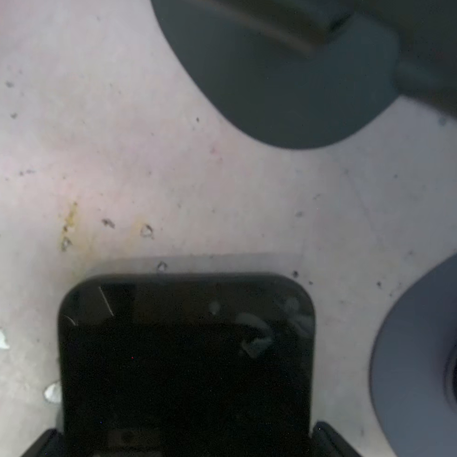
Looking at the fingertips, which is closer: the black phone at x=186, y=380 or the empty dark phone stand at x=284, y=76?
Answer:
Measured against the black phone at x=186, y=380 and the empty dark phone stand at x=284, y=76, the gripper tips sit closer to the black phone.
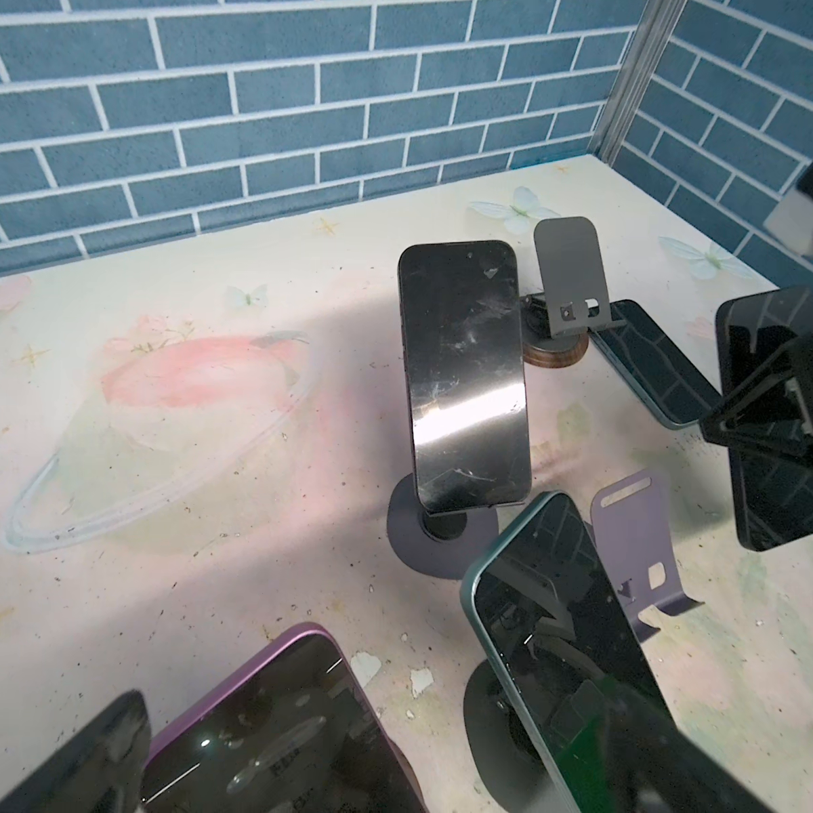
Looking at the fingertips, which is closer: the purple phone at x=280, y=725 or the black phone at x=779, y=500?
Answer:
Measured against the purple phone at x=280, y=725 and the black phone at x=779, y=500, the gripper tips sit closer to the purple phone.
